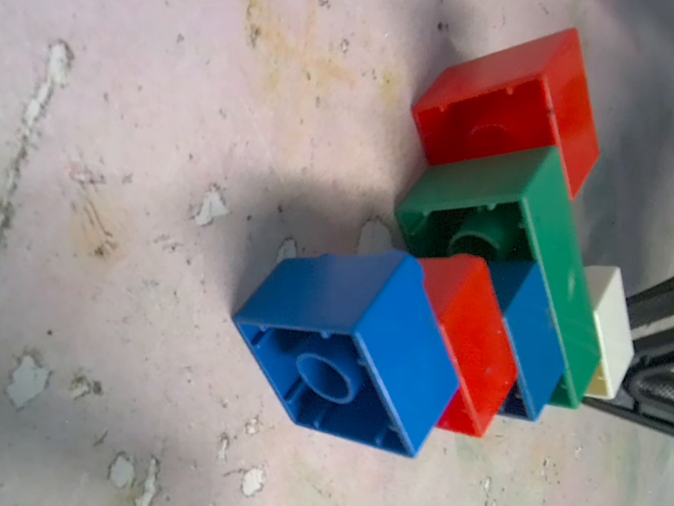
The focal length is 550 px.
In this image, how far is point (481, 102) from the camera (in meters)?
0.148

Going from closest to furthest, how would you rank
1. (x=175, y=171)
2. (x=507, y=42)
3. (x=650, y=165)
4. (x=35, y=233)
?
1. (x=35, y=233)
2. (x=175, y=171)
3. (x=507, y=42)
4. (x=650, y=165)

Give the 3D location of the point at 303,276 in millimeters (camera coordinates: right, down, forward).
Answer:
(-8, 5, 114)

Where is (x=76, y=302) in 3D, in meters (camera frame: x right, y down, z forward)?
(-0.044, 0.007, 0.085)

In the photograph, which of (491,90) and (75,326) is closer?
(75,326)

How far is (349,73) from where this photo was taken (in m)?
0.137

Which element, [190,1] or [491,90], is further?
[491,90]

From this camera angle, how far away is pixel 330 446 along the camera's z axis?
135mm

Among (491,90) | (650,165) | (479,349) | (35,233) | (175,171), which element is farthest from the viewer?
(650,165)

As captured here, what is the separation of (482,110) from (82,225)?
0.327ft

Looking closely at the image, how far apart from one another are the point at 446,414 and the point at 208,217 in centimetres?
6.6

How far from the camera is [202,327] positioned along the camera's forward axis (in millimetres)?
105

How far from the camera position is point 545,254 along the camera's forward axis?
139 mm

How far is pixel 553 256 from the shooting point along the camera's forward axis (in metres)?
0.142

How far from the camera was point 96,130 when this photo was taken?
0.290 ft

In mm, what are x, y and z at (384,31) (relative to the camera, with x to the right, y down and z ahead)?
(8, -48, 147)

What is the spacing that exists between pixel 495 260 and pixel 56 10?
0.349 ft

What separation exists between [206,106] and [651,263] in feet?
0.854

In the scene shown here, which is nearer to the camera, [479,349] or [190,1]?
[190,1]

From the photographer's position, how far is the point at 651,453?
332 millimetres

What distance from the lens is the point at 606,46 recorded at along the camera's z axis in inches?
9.75

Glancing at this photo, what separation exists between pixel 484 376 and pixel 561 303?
0.031 meters

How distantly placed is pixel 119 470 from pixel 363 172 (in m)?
0.086
